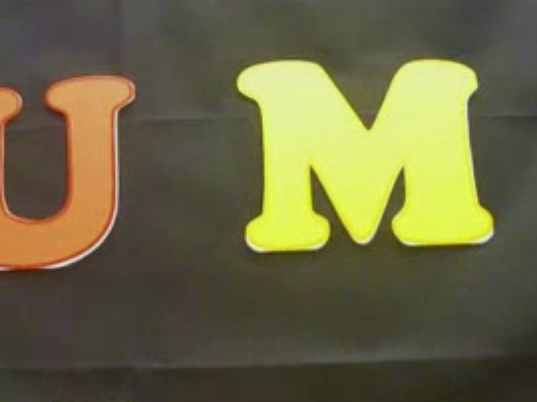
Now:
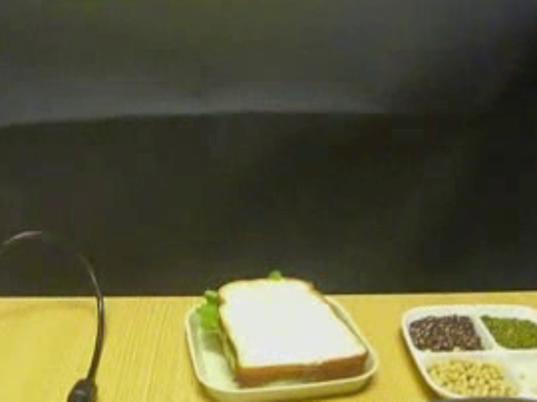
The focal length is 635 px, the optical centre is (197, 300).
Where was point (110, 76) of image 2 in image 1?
[302, 326]
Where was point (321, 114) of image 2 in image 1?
[460, 352]
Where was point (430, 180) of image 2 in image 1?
out of view
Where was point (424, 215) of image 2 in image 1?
out of view
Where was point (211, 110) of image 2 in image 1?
[379, 353]
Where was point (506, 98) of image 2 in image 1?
out of view
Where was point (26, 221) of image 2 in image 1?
out of view
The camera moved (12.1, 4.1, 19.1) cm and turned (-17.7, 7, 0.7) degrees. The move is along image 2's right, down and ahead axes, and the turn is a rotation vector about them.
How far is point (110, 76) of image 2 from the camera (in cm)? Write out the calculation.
Match in image 1: (302, 326)
Lens distortion: too large to triangulate
Depth ≈ 58.7 cm
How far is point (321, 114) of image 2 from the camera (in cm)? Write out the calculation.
Match in image 1: (460, 352)
Lens distortion: too large to triangulate
Depth ≈ 60.6 cm
